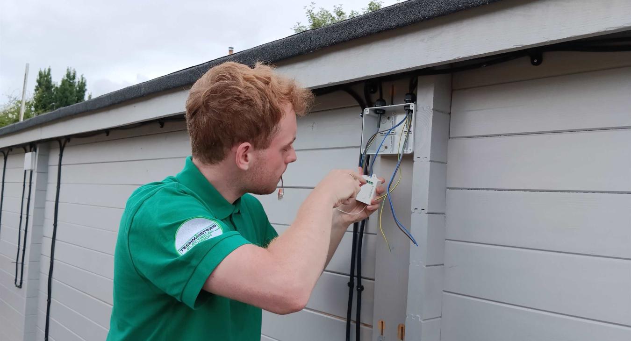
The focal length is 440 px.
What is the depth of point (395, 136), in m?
1.69
